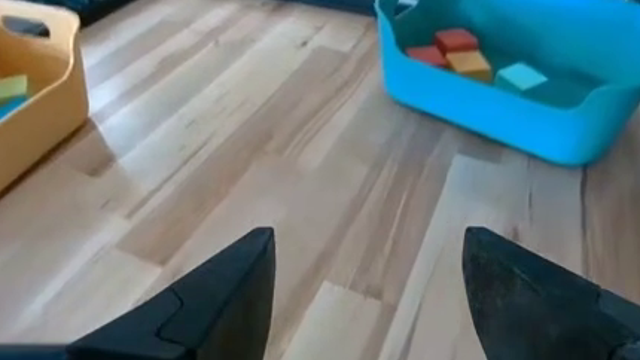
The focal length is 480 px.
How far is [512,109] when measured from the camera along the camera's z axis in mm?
331

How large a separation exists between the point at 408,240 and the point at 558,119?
130mm

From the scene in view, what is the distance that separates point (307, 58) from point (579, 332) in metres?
0.428

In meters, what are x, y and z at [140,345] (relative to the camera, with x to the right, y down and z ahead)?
(-0.021, 0.020, 0.058)

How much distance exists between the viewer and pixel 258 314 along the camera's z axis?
0.089 m

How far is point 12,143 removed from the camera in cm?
32.1

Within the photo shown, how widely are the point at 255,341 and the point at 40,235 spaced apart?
10.63 inches

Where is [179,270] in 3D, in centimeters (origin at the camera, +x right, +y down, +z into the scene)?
(-8.2, 5.2, 28.3)

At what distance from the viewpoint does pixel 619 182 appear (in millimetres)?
336

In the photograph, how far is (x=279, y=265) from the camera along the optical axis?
28.5cm

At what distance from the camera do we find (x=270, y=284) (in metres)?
0.098

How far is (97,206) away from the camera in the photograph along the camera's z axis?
1.055ft

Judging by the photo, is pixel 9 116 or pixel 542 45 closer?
pixel 9 116

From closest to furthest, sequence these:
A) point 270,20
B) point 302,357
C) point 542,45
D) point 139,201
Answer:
point 302,357 < point 139,201 < point 542,45 < point 270,20

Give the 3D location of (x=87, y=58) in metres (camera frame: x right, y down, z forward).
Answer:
(-0.227, -0.118, 0.469)

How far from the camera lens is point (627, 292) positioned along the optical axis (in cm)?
26.9

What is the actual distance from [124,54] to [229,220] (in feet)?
0.851

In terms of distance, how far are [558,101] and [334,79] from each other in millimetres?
195

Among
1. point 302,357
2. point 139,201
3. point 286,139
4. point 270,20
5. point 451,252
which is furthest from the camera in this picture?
point 270,20

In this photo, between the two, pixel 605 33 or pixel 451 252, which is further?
pixel 605 33

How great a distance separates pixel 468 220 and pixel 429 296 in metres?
0.067

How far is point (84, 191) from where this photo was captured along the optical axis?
0.333 metres

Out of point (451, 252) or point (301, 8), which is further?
point (301, 8)
